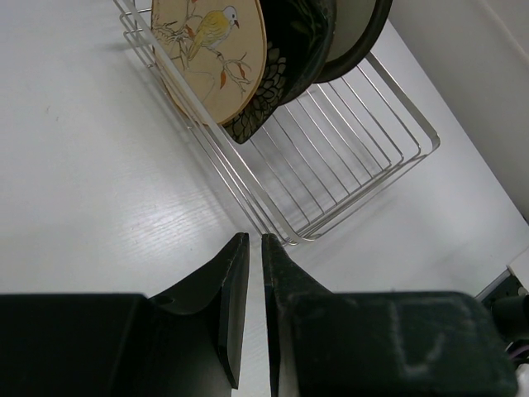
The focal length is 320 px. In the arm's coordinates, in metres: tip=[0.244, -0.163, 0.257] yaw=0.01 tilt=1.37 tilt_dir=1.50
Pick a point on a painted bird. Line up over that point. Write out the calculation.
Painted bird: pixel (216, 26)
Where the gripper would land: (183, 312)
Offset right in the image ≈ -0.013 m, after correcting for the viewing angle (in raw pixels, the point is right of the landing spot)
Offset up in the image ≈ 0.290 m
Image right, in the arm's axes = (cos(yaw), sin(yaw)) = (cos(0.01), sin(0.01)) = (1.000, 0.010)
Image up, in the arm's axes = (-sin(yaw), cos(yaw)) = (-0.010, 1.000)
Move = offset right × image right + offset up × image up = -0.013 × (1.000, 0.010) + 0.290 × (-0.010, 1.000) = (-0.016, 0.290) m
Goal = tip + move = (0.244, -0.163) + (-0.016, 0.290) = (0.228, 0.127) m
Length of the move = √((-0.016)² + 0.290²) = 0.290 m
Already lined up (within 0.02 m)? 0.290 ≥ 0.02, so no
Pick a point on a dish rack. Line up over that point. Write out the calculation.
Dish rack: pixel (336, 145)
Where the gripper would land: (183, 312)
Offset right in the image ≈ 0.223 m
Offset up in the image ≈ 0.277 m
Image right, in the arm's axes = (cos(yaw), sin(yaw)) = (cos(0.01), sin(0.01)) = (1.000, 0.010)
Image up, in the arm's axes = (-sin(yaw), cos(yaw)) = (-0.010, 1.000)
Move = offset right × image right + offset up × image up = 0.223 × (1.000, 0.010) + 0.277 × (-0.010, 1.000) = (0.220, 0.279) m
Goal = tip + move = (0.244, -0.163) + (0.220, 0.279) = (0.464, 0.116) m
Length of the move = √(0.220² + 0.279²) = 0.355 m
Already lined up (within 0.02 m)? 0.355 ≥ 0.02, so no
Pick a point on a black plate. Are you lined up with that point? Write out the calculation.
Black plate: pixel (344, 61)
Where the gripper would land: (183, 312)
Offset right in the image ≈ 0.124 m
Offset up in the image ≈ 0.246 m
Image right, in the arm's axes = (cos(yaw), sin(yaw)) = (cos(0.01), sin(0.01)) = (1.000, 0.010)
Image up, in the arm's axes = (-sin(yaw), cos(yaw)) = (-0.010, 1.000)
Move = offset right × image right + offset up × image up = 0.124 × (1.000, 0.010) + 0.246 × (-0.010, 1.000) = (0.122, 0.247) m
Goal = tip + move = (0.244, -0.163) + (0.122, 0.247) = (0.366, 0.084) m
Length of the move = √(0.122² + 0.247²) = 0.275 m
Lined up (within 0.02 m)? 0.275 ≥ 0.02, so no
